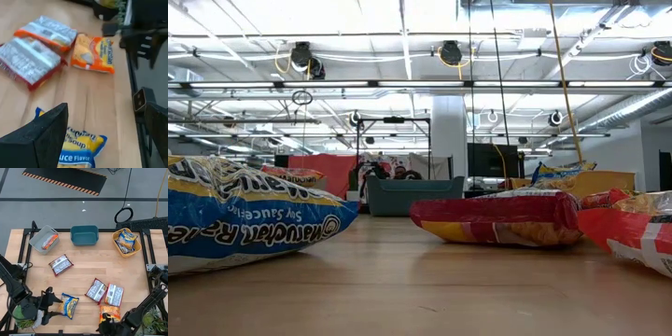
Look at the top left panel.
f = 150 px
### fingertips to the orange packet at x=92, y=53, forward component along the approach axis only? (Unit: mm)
approximately 285 mm

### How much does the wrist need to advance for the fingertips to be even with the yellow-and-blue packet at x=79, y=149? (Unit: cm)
approximately 8.1 cm

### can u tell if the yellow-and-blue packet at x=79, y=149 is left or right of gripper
left

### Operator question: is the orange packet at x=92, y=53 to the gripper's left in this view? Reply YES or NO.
YES

